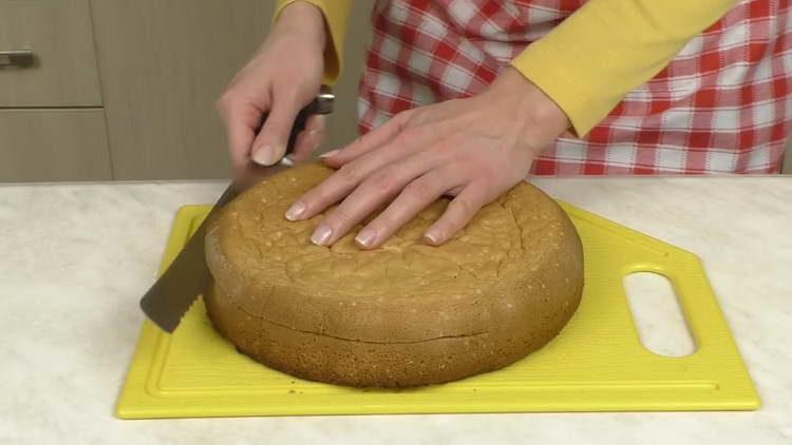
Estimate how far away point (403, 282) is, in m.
0.74
